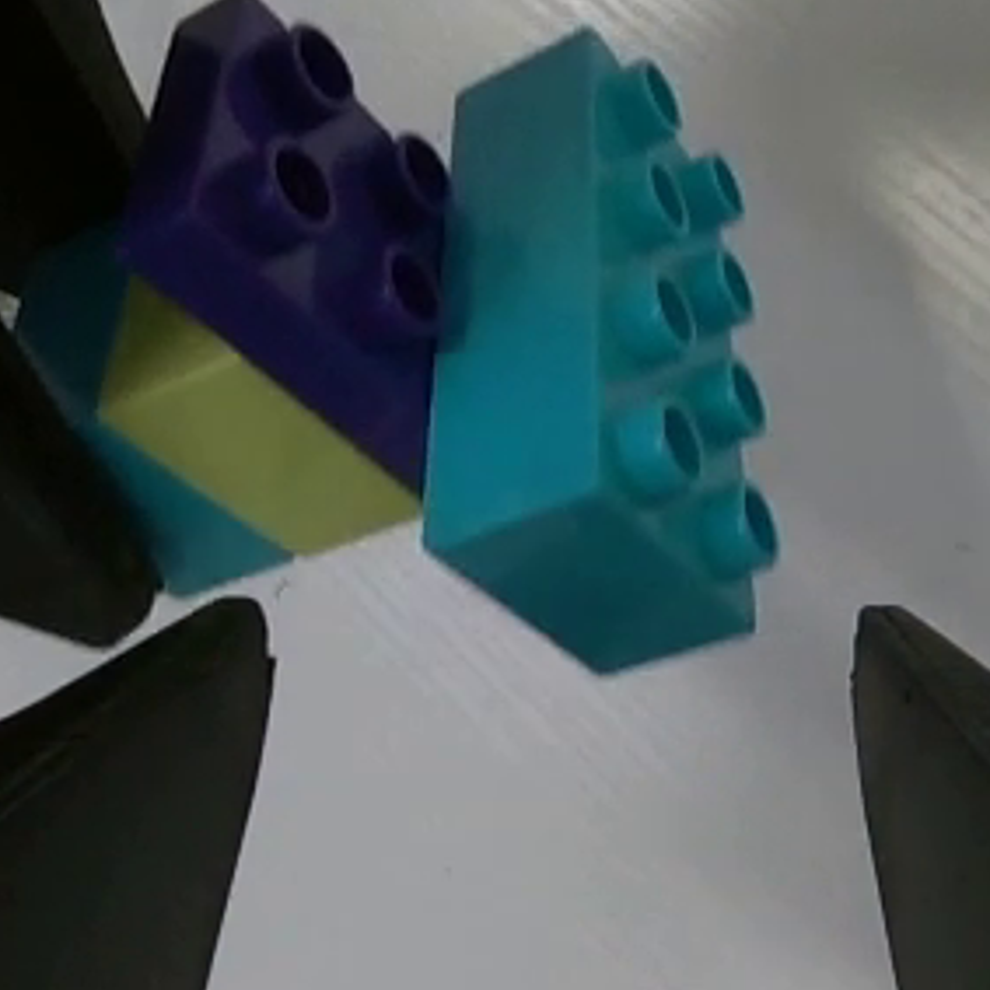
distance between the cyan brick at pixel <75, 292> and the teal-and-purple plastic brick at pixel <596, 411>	6.2 cm.
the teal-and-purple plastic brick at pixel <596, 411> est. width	3.1 cm.
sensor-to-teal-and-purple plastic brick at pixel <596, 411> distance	12.4 cm.
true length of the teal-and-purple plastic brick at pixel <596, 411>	7.1 cm.
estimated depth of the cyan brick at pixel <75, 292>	14.7 cm.
